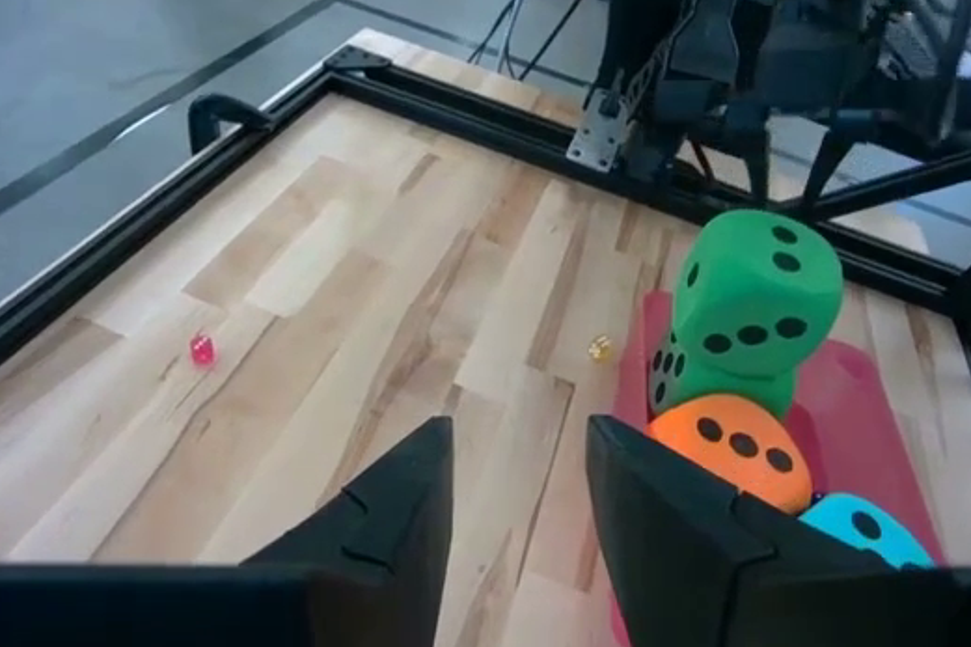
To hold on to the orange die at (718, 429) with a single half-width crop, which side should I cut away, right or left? left
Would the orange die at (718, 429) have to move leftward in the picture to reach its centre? yes
